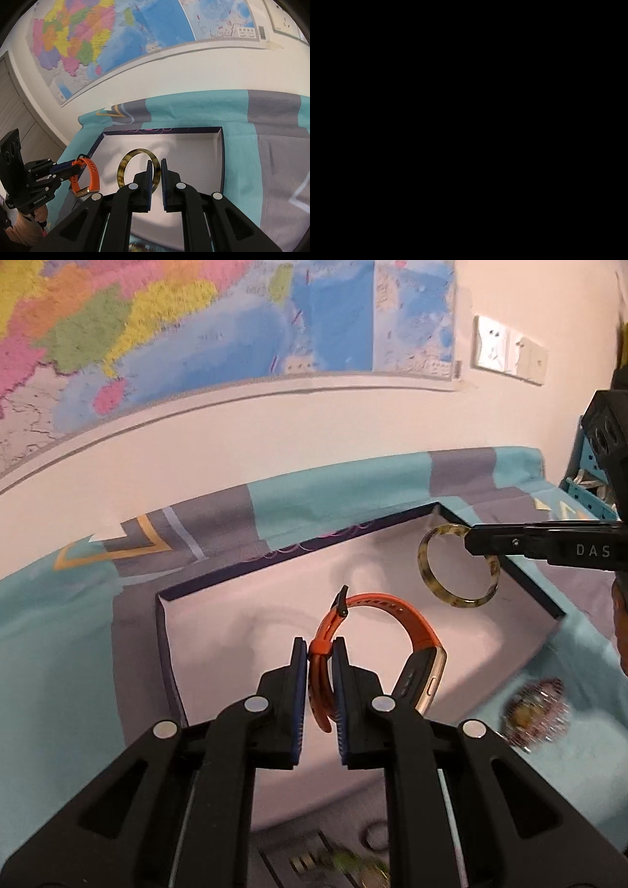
What distance is point 140,107 from the camera at (centimeters)?
Around 32.1 centimeters.
Taking the watch at 91,174 as the closer one, how much farther is point 229,69 (centimeters)?
Around 3.7 centimeters.
Is point 121,150 farther from the camera than point 164,171, or is it the other way around?
Point 121,150.
Could you check which is nearer to the camera, point 227,90 or point 104,172?
Point 227,90.
Could you estimate how far point 169,184 is from the camera (centimeters)?
Around 8.2 centimeters.
